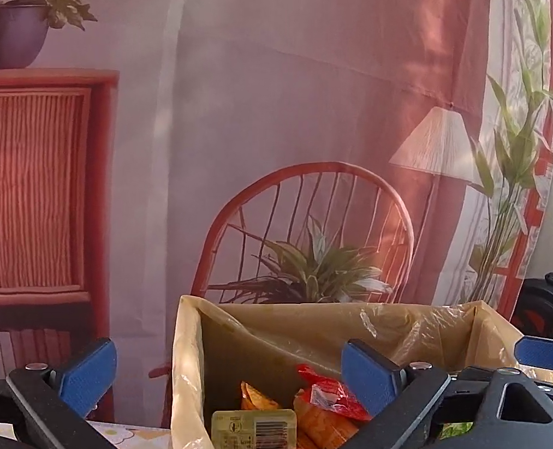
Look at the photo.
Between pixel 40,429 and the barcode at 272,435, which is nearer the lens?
Pixel 40,429.
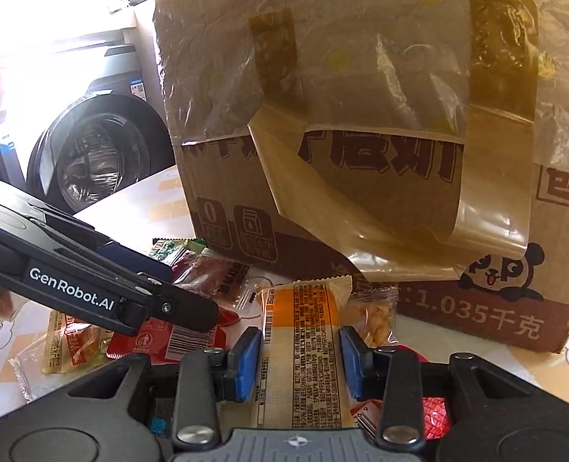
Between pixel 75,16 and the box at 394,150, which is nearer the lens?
The box at 394,150.
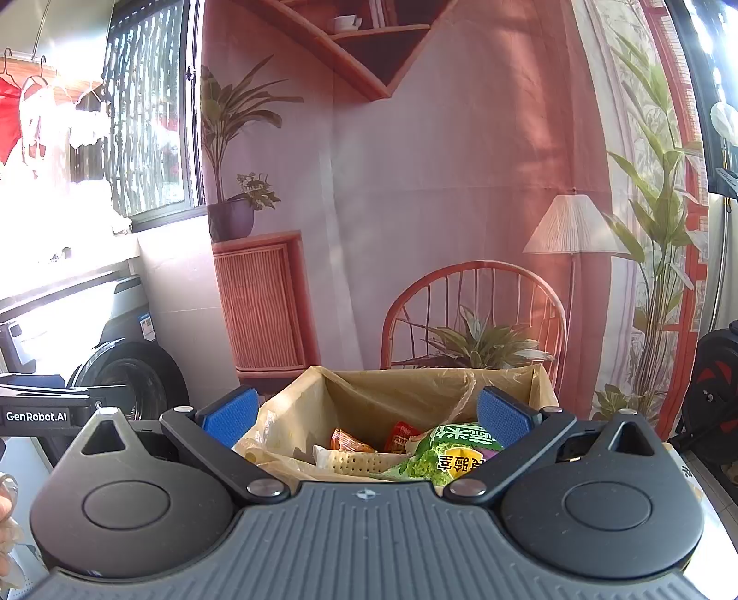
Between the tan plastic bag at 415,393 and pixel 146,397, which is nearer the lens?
The tan plastic bag at 415,393.
